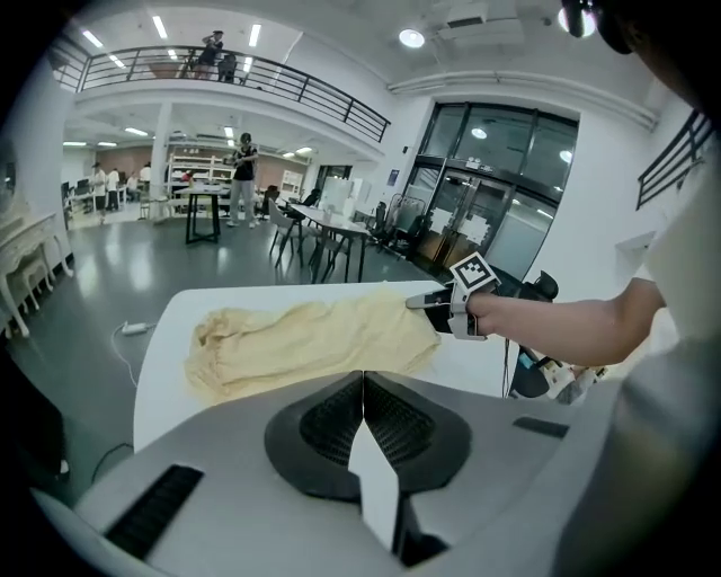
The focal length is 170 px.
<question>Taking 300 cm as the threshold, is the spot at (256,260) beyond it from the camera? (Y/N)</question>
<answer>N</answer>
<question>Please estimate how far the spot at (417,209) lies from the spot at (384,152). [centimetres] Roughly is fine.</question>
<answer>Straight line: 228 cm.</answer>
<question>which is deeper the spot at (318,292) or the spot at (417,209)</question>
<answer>I think the spot at (417,209).</answer>
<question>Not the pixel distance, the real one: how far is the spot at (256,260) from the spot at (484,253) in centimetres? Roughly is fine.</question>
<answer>Just about 409 cm.</answer>
